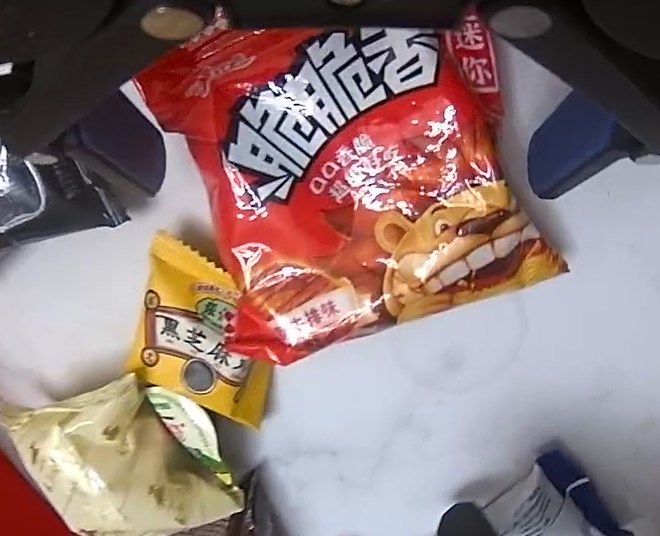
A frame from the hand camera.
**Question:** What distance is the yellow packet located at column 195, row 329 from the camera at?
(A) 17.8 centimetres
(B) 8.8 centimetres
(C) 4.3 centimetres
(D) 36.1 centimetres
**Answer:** A

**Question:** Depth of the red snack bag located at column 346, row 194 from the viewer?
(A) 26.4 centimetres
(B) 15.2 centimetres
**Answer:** B

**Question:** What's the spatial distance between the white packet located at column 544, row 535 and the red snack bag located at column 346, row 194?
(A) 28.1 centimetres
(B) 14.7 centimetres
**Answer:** B

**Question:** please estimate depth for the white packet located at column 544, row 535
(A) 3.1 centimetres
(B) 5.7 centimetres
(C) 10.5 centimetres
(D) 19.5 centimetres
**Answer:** D

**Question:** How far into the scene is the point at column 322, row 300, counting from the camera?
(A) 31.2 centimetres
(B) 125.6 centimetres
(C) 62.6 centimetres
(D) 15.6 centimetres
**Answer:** D

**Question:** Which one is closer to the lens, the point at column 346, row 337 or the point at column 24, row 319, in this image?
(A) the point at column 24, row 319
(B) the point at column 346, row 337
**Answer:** B

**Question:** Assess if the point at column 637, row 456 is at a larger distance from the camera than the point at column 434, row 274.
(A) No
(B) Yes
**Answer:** B

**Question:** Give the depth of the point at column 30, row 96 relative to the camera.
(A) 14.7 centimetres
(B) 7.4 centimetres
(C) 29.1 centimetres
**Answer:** B

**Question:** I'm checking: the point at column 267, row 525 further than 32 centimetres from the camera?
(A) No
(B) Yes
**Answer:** A

